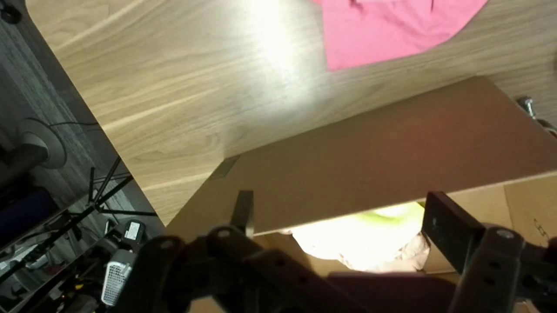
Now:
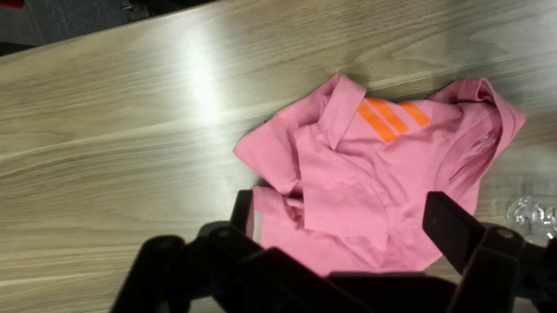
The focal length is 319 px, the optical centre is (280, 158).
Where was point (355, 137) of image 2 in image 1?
out of view
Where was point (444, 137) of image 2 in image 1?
out of view
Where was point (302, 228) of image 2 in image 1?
[355, 3]
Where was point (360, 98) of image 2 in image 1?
out of view
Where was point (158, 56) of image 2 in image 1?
out of view
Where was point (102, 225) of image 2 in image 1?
[206, 49]
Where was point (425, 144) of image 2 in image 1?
out of view
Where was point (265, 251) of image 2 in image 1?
on the gripper
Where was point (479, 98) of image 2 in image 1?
out of view
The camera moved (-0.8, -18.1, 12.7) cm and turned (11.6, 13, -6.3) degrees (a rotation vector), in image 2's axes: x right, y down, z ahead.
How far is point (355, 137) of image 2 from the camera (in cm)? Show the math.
In image 1: out of view, so can't triangulate
Depth: about 32.5 cm
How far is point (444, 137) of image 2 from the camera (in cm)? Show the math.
In image 1: out of view, so can't triangulate
Depth: about 30.6 cm
